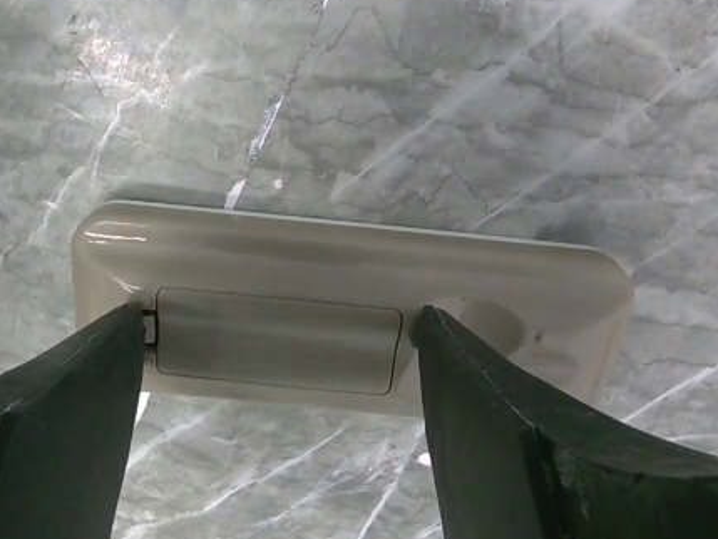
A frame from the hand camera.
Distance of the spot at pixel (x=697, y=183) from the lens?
About 16.2 centimeters.

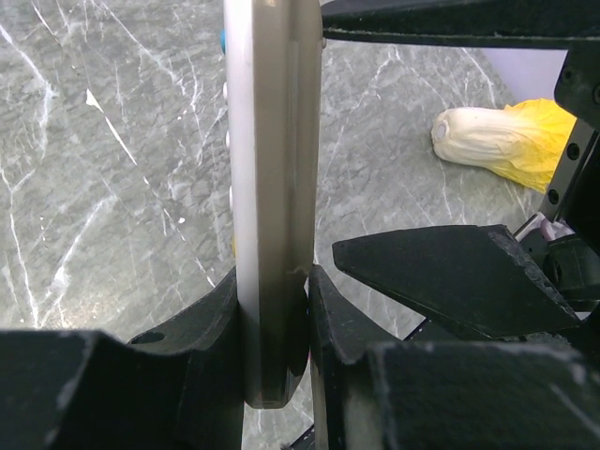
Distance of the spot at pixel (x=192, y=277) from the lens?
About 37.8 centimeters.

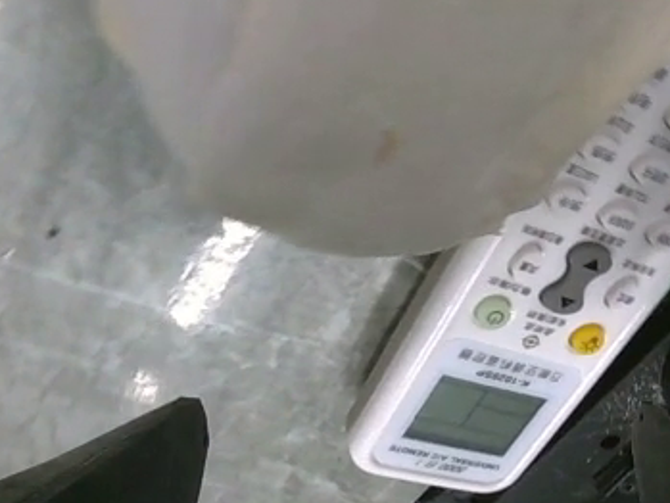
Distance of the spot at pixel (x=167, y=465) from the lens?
About 13.2 centimeters.

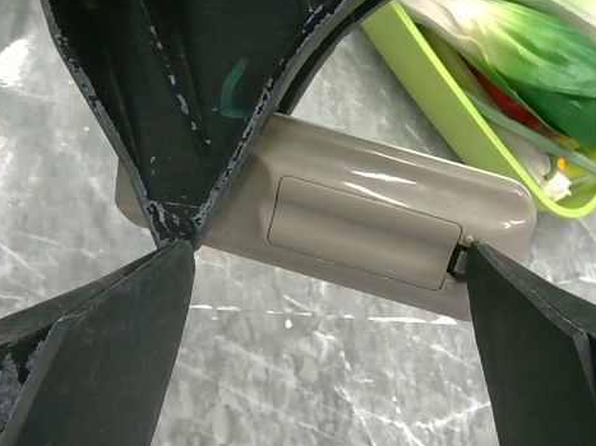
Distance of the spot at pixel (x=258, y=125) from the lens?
About 13.4 centimeters.

